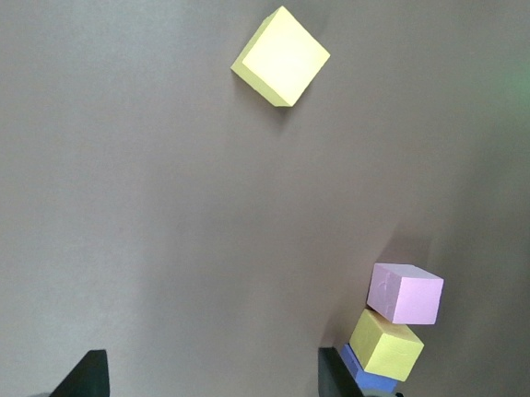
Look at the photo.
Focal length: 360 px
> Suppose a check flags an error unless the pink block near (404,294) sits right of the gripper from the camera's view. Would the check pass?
yes
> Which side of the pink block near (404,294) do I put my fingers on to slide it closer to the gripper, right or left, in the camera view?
right
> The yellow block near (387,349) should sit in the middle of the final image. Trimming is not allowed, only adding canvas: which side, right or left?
right
